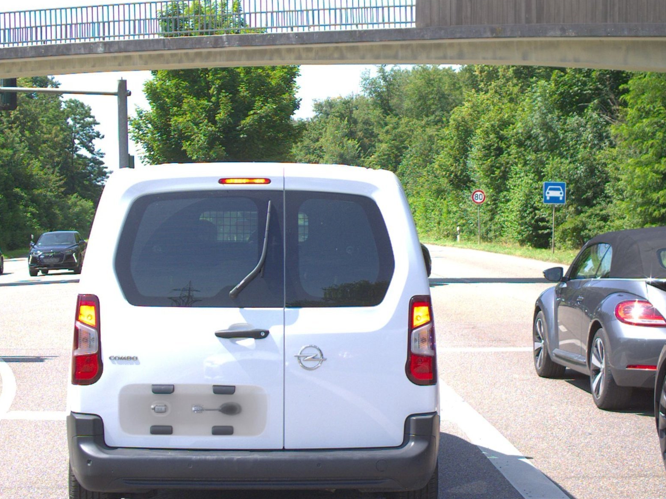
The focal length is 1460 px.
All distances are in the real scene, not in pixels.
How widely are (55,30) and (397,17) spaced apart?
9.15 meters

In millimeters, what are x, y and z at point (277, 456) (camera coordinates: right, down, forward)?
(-248, 929, 6621)

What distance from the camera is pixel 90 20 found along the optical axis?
38525mm

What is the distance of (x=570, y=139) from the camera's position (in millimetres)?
58956

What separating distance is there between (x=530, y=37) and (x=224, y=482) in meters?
30.3

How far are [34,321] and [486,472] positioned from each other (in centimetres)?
1523

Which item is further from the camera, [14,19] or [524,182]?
[524,182]

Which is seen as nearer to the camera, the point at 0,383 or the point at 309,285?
the point at 309,285

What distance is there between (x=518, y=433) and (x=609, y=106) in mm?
48178

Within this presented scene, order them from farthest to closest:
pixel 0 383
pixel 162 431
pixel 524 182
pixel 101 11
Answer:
1. pixel 524 182
2. pixel 101 11
3. pixel 0 383
4. pixel 162 431

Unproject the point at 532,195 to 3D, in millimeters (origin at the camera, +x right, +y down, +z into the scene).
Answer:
(9066, -2416, 66574)

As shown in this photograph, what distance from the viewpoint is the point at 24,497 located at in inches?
323

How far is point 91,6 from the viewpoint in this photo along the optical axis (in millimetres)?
38395

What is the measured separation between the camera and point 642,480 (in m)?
8.88

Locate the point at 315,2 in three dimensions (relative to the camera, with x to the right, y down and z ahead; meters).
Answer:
(-0.46, -6.21, 36.95)

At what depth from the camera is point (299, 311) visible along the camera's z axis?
6.59m

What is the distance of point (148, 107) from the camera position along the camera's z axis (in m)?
47.9

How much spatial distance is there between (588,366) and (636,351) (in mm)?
1651

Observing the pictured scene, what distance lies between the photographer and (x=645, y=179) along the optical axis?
4770 centimetres

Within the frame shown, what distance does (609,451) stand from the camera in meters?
9.87

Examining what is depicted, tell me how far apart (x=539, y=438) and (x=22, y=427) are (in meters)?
3.80

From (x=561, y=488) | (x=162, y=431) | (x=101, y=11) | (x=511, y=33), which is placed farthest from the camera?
(x=101, y=11)

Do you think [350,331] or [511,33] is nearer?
[350,331]
